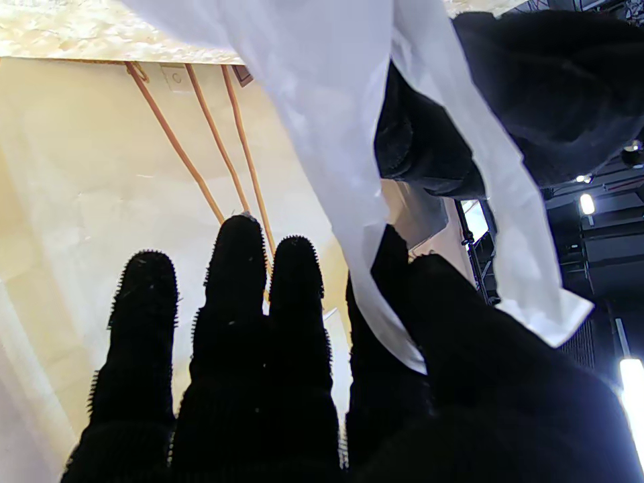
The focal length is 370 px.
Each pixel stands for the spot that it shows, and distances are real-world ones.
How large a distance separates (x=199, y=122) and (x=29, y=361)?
37.1cm

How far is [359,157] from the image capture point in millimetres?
89

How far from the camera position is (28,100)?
358mm

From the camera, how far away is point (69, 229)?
0.357 meters

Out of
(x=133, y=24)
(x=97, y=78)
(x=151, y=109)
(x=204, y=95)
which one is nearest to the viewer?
(x=133, y=24)

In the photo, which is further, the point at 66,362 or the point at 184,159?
the point at 184,159

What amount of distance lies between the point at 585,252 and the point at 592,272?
0.205 meters

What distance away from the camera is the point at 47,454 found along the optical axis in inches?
11.37

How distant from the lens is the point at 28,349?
0.302 metres

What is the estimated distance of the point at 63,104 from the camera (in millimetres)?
385

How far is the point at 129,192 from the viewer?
16.55 inches

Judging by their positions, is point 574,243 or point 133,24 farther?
point 574,243

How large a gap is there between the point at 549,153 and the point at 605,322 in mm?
2789

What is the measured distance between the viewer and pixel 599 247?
9.264ft

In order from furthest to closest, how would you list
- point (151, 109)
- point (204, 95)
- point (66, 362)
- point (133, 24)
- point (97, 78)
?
point (204, 95)
point (151, 109)
point (97, 78)
point (133, 24)
point (66, 362)

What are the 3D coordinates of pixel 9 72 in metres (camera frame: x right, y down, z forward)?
(-0.312, -0.169, 0.349)

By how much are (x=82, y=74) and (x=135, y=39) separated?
0.074m

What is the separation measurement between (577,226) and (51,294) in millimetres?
3688

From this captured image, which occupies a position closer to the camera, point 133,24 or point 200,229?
point 133,24

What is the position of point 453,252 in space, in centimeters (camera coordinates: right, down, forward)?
(32.9, 2.8, 93.5)

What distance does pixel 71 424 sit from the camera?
1.012 feet

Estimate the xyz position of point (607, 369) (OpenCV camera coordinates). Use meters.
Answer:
(1.582, 0.709, 2.074)

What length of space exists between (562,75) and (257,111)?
546 mm
